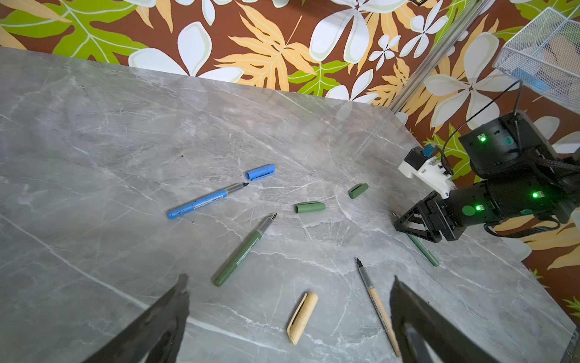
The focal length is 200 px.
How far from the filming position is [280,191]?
35.9cm

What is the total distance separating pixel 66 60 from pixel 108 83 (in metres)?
0.078

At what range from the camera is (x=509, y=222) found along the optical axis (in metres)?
0.555

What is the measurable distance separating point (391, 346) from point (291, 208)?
224 mm

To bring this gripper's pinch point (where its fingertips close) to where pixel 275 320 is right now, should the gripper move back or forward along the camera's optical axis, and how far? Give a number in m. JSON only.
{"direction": "forward", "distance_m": 0.147}

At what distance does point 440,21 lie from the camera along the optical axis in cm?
59.2

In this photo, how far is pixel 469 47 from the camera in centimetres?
60.9

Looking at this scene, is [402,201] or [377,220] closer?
[377,220]

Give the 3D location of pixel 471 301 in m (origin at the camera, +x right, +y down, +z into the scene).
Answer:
(0.334, 0.208, 0.370)

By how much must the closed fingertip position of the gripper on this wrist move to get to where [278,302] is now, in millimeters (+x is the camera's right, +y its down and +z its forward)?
(-13, 94, 160)

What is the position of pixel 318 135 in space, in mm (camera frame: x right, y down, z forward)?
(74, -102, 503)

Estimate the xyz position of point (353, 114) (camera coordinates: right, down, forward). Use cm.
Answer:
(20.6, -19.2, 64.4)

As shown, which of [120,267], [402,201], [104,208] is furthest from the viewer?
[402,201]

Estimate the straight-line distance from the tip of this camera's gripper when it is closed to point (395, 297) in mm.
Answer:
48

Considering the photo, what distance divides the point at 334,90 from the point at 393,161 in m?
0.274

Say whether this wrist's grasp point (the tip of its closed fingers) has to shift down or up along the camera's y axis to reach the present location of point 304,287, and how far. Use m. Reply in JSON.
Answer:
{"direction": "down", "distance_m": 0.088}

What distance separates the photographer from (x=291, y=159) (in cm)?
41.6

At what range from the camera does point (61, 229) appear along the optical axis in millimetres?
219

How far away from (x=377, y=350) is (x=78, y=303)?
337 mm

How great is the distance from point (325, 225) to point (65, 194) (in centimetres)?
35.0

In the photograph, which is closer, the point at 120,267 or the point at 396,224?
the point at 120,267

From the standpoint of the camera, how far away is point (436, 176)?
0.348 meters

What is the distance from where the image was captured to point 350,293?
29.6 centimetres

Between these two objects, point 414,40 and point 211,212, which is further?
point 414,40

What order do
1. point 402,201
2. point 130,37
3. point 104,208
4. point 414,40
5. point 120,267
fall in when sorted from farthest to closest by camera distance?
1. point 414,40
2. point 402,201
3. point 130,37
4. point 104,208
5. point 120,267

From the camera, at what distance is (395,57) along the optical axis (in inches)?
25.07

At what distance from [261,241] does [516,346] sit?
0.474 metres
